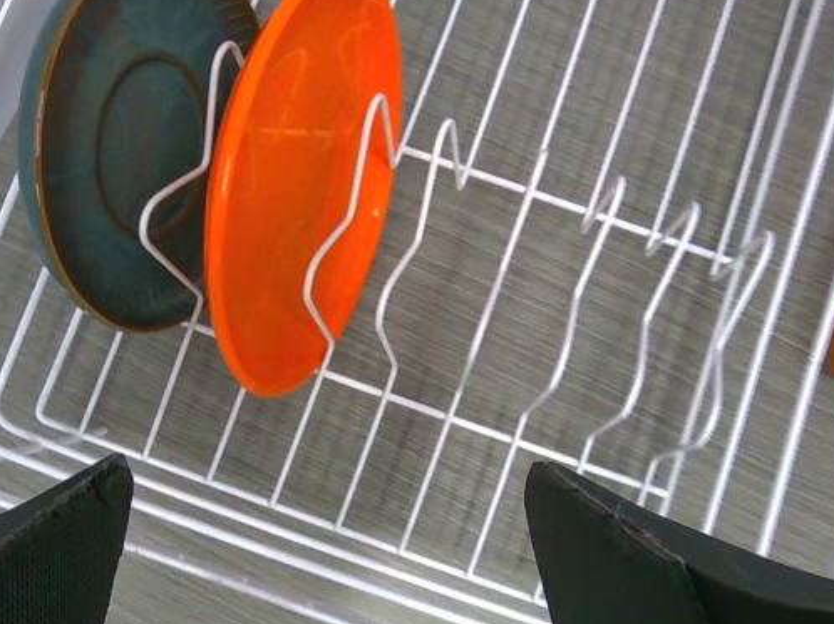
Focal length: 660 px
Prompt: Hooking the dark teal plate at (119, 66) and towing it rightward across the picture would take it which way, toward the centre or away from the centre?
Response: toward the centre

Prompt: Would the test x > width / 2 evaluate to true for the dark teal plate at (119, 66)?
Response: no

